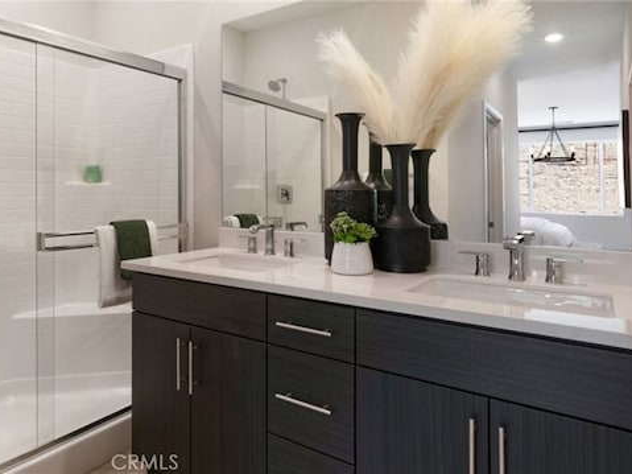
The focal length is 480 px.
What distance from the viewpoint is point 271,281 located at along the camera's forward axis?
1366mm

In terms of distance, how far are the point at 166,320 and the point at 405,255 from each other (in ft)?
2.71

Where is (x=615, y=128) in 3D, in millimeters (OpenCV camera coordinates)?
(889, -323, 1497)

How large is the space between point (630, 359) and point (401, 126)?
0.95m

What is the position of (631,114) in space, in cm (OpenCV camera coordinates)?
(92, -36, 147)

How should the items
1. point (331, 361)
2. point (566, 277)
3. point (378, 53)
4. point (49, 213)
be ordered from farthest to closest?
point (49, 213) → point (378, 53) → point (566, 277) → point (331, 361)

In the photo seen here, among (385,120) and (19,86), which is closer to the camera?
(385,120)

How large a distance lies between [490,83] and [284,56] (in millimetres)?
893

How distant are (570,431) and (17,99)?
8.73 ft

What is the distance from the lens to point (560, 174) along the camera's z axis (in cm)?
155

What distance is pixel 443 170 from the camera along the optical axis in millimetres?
1694

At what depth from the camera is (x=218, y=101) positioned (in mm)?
2297

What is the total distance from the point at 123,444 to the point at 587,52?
227 cm

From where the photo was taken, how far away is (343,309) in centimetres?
123

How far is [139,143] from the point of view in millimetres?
2558

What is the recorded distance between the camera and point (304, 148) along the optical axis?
6.57 ft

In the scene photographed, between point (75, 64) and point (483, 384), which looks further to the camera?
point (75, 64)

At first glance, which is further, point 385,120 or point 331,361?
point 385,120

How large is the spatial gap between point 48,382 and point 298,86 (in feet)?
5.89

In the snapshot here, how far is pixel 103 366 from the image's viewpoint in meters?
2.46

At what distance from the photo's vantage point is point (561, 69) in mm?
1521

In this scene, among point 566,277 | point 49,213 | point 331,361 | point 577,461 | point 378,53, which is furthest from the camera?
point 49,213

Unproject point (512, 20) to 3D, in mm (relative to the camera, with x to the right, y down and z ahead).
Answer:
(591, -655, 1495)
